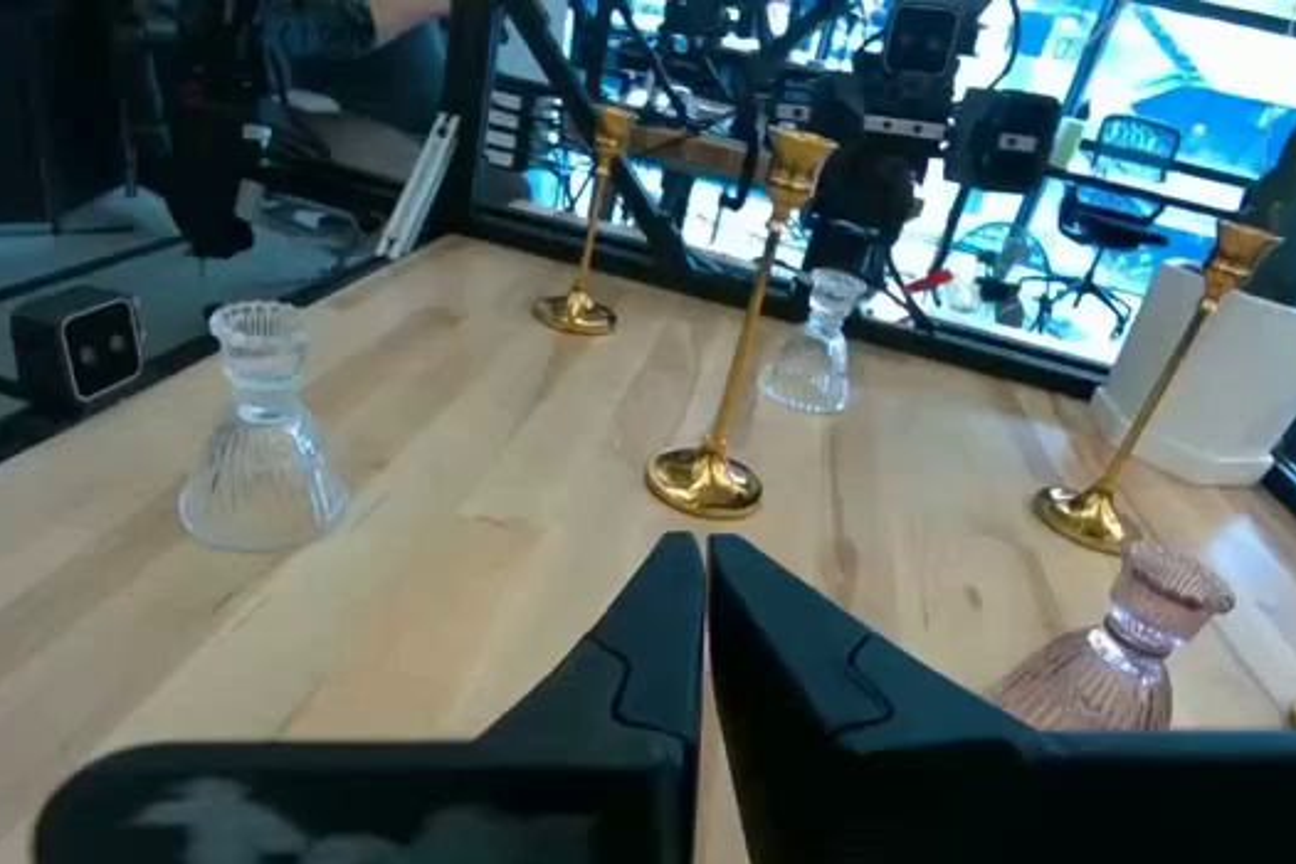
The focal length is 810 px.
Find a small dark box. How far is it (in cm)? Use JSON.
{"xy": [72, 324], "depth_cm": 36.7}
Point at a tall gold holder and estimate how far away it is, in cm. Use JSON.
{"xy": [704, 482], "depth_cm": 44.2}
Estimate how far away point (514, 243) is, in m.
0.78
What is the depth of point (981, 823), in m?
0.04
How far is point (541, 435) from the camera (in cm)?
46.8
